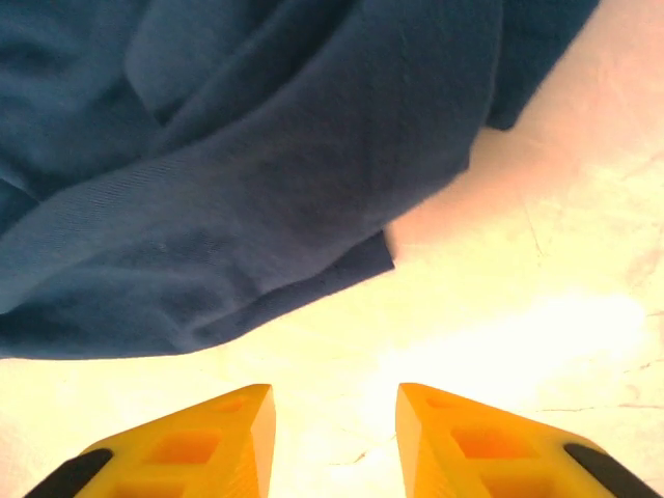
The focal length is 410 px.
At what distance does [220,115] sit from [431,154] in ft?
0.21

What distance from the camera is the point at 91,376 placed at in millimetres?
221

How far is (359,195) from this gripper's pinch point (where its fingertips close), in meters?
0.06

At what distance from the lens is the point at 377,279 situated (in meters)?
0.14

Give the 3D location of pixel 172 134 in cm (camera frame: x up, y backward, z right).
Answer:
(3.8, -13.4, -5.1)

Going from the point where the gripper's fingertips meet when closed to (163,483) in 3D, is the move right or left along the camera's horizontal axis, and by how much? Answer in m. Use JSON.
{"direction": "left", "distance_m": 0.025}

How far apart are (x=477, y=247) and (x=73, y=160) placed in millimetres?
158

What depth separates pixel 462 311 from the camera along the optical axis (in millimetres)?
135

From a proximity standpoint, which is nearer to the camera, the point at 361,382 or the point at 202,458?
the point at 202,458

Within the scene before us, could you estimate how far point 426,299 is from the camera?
5.43 inches

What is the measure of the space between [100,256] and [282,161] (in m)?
0.09

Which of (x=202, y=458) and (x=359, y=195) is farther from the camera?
(x=359, y=195)

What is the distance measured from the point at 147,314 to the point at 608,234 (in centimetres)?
16.7

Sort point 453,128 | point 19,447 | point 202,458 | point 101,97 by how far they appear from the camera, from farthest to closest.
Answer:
1. point 19,447
2. point 101,97
3. point 453,128
4. point 202,458

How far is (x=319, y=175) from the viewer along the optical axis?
0.12m

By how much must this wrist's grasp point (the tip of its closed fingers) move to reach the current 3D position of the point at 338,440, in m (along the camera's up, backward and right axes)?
(-0.047, -0.083, 0.004)

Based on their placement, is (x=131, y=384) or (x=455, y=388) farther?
(x=131, y=384)

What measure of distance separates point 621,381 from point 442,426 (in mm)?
93

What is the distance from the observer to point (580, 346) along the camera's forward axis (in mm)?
126

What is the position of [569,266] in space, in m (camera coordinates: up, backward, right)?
(-0.005, -0.119, 0.071)

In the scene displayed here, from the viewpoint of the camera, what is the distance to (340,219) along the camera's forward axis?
12.4 centimetres

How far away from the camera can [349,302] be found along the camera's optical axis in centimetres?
14.9

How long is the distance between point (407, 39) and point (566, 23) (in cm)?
3.8

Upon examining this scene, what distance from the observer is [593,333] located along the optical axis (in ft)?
0.41

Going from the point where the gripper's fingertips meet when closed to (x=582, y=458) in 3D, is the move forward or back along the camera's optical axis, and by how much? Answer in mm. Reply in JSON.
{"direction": "back", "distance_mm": 34}

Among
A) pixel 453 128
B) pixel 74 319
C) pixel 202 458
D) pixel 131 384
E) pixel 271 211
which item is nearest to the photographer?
pixel 202 458

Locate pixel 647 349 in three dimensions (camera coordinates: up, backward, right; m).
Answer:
(-0.029, -0.120, 0.095)
